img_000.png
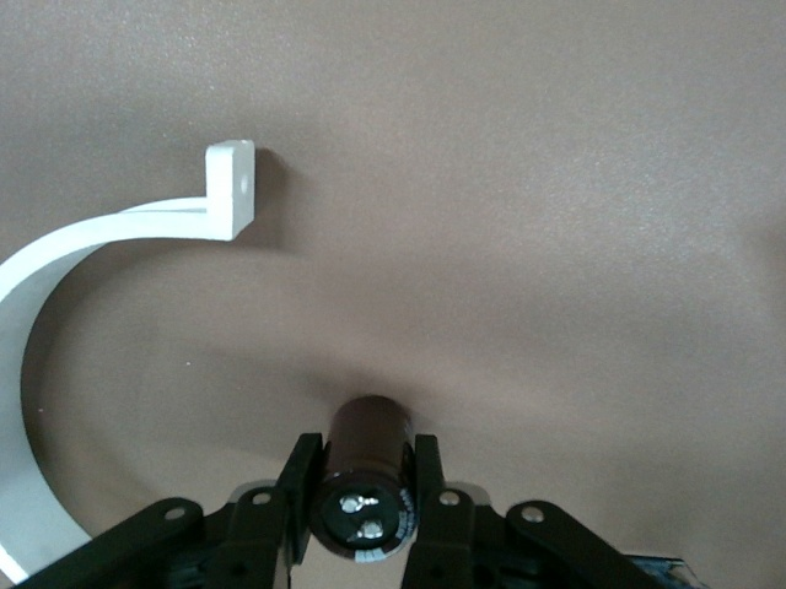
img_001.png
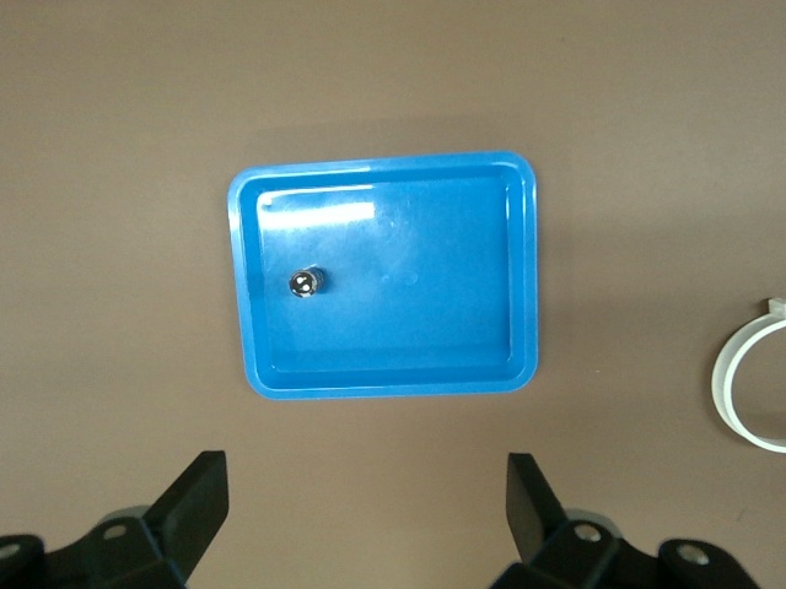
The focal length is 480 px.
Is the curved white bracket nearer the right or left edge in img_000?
Left.
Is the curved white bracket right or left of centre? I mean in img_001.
Right.
